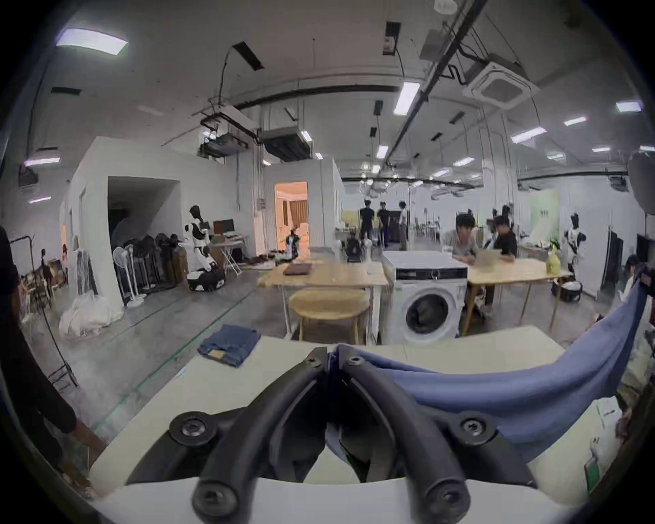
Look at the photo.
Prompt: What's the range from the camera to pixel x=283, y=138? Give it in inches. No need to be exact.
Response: approximately 167 in

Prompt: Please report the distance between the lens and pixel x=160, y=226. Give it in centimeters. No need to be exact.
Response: approximately 358 cm

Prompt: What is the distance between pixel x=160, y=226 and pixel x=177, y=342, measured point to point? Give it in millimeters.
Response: approximately 3612 mm

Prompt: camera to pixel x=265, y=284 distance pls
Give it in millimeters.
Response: approximately 1386 mm

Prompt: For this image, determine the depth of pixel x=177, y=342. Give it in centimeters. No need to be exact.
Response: approximately 164 cm

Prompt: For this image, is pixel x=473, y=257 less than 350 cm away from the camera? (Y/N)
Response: Y

